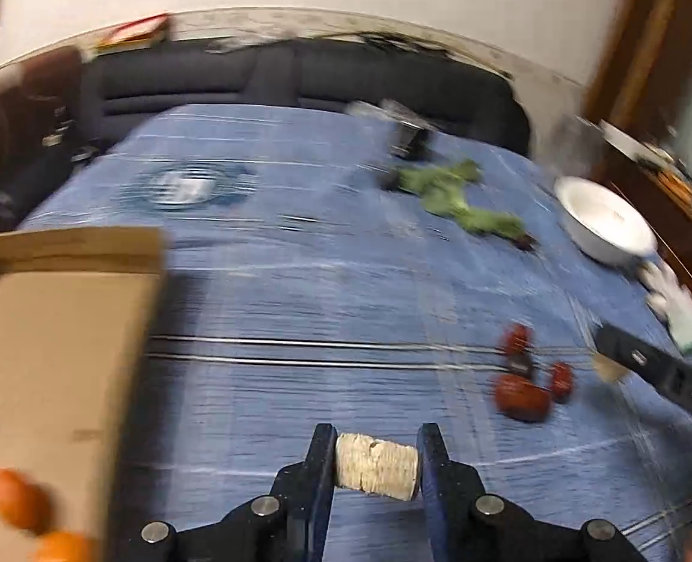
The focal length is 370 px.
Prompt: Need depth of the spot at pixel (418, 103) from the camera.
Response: 118.5 centimeters

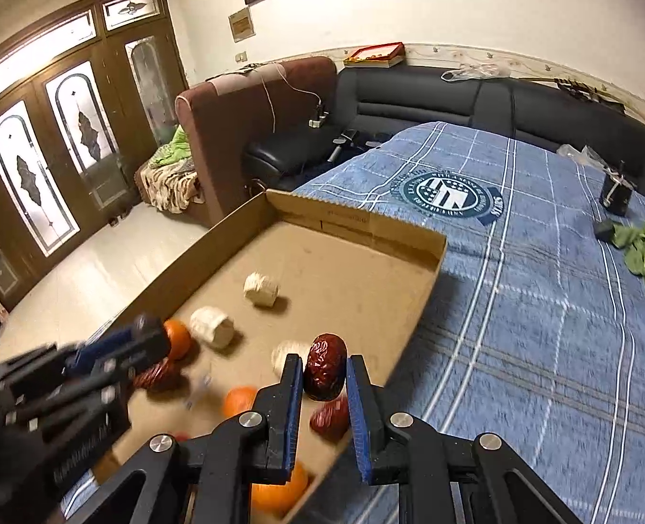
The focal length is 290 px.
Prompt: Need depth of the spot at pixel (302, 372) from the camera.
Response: 10.8 centimeters

